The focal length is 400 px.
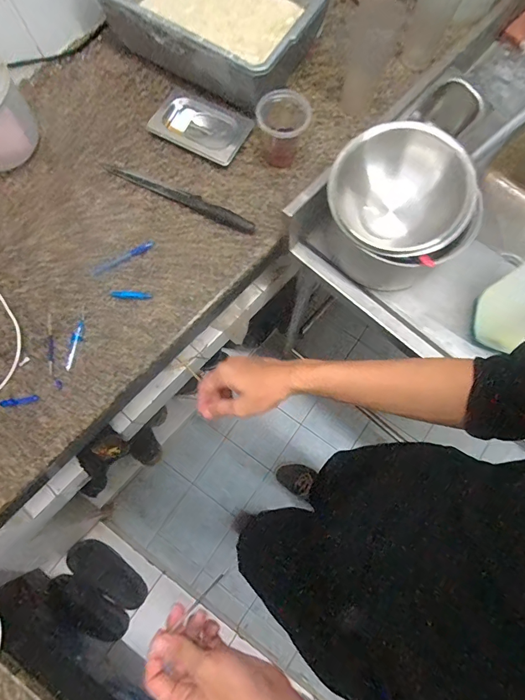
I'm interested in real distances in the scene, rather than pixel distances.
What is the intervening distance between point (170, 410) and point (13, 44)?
40.49 inches

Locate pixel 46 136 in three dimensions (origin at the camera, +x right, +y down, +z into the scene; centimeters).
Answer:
(-40.5, -40.1, 75.3)

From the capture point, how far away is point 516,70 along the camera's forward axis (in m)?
0.83

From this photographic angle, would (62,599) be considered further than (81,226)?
Yes

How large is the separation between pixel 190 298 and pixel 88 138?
0.38 meters

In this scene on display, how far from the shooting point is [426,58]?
855 mm

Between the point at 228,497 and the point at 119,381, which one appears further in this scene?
the point at 228,497

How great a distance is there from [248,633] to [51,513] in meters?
0.72

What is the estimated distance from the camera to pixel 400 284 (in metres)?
0.71

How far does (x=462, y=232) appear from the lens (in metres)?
0.58

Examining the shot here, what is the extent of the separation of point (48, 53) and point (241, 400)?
800 millimetres

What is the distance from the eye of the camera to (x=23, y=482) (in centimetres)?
61.3

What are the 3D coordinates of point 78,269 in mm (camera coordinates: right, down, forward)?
(-321, -140, 700)

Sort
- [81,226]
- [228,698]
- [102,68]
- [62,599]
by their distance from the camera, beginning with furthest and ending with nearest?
[62,599]
[102,68]
[81,226]
[228,698]

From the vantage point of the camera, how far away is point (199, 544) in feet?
4.52

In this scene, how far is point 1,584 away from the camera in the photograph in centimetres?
113.6

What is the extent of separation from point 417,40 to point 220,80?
0.43 metres

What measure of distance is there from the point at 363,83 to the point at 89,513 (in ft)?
4.62

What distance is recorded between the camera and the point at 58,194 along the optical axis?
0.72 metres

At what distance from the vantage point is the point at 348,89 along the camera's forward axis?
78.6 cm

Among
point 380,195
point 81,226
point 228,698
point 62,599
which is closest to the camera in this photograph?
point 228,698

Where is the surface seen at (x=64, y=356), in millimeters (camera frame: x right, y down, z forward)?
(-328, 11, 665)

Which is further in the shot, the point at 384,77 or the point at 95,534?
the point at 95,534
